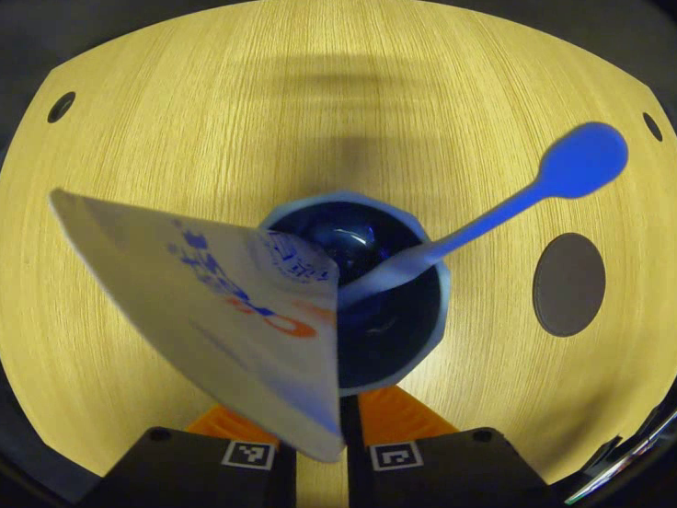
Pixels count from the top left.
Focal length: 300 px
Please compute the straight-line distance between the point at <476, 345> and the point at <315, 85>.
A) 10 cm
B) 28 cm
C) 6 cm
D) 17 cm
=> B) 28 cm
If I'm looking through this camera, how far away is the point at <315, 85>?
A) 32 cm
B) 49 cm
C) 21 cm
=> C) 21 cm
How much distance lies between the point at <297, 166> and the point at <239, 142>, point to point?
A) 8 cm
B) 4 cm
C) 3 cm
D) 5 cm
=> D) 5 cm
Say the depth of the point at <476, 345>.
A) 13 cm
B) 21 cm
=> B) 21 cm
